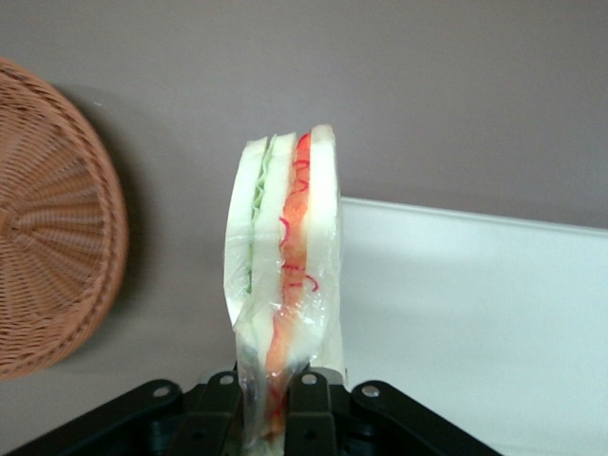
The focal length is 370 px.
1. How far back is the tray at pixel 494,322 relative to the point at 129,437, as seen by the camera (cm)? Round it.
It's 29 cm deeper.
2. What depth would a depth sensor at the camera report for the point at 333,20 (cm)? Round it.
Somewhere near 35 cm.
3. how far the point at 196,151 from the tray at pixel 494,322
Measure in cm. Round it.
Around 35 cm, point to point.
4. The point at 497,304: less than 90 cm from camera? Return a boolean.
True
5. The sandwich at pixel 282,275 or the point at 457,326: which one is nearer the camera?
The sandwich at pixel 282,275, by the look of it.
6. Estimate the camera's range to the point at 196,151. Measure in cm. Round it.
Approximately 36 cm.
